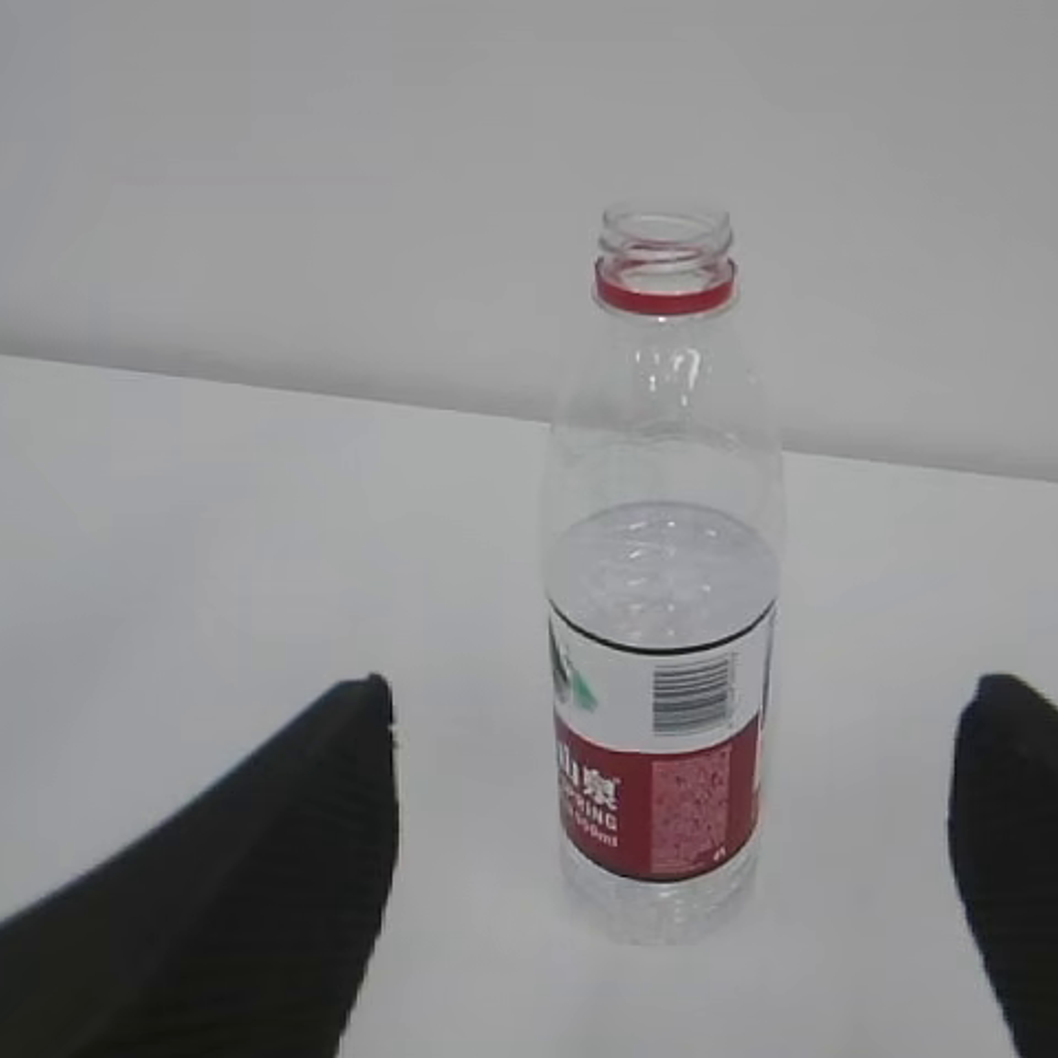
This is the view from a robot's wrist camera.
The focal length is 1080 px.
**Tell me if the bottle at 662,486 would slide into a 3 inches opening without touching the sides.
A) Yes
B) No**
A

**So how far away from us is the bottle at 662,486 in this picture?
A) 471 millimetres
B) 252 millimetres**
B

